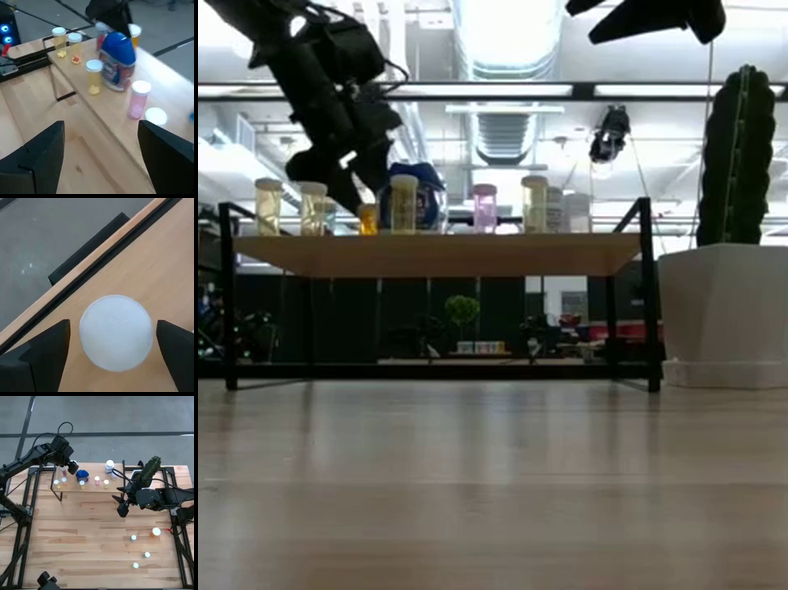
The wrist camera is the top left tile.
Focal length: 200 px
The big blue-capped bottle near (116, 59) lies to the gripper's right.
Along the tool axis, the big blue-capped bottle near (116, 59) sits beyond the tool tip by 21 cm.
